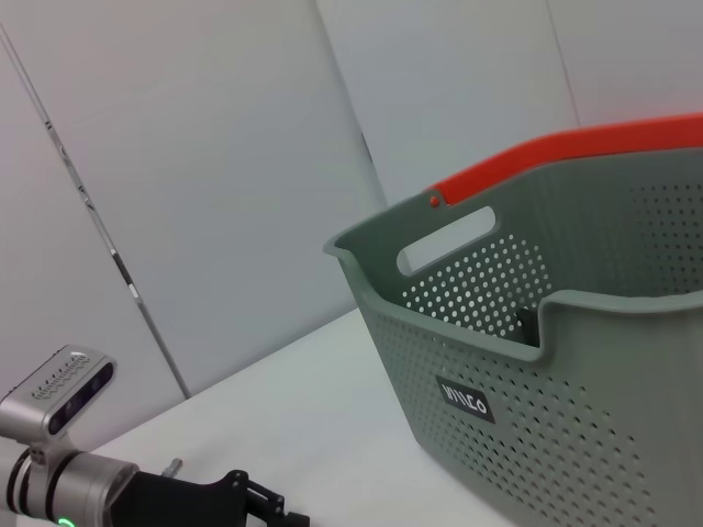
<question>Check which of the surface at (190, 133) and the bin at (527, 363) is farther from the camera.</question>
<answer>The surface at (190, 133).</answer>
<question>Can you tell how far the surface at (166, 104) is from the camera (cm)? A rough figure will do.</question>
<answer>85 cm.</answer>
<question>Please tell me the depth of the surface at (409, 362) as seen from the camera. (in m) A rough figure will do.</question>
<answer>0.49 m.</answer>
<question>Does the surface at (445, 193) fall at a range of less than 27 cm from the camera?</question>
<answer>No.</answer>
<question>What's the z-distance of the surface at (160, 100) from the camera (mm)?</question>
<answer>850 mm.</answer>
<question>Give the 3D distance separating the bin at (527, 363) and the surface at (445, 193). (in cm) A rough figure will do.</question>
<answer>30 cm.</answer>
